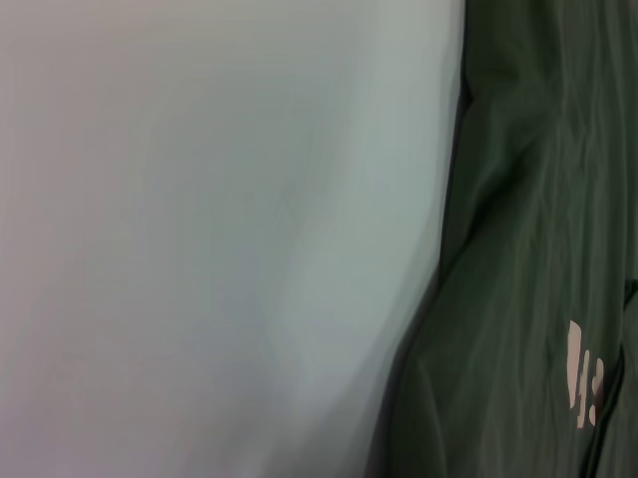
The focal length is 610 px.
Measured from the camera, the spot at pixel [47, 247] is 4.1 inches away.
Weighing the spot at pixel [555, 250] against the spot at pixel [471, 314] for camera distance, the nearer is the spot at pixel [471, 314].
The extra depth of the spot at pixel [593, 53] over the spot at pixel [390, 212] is 8.3 inches.
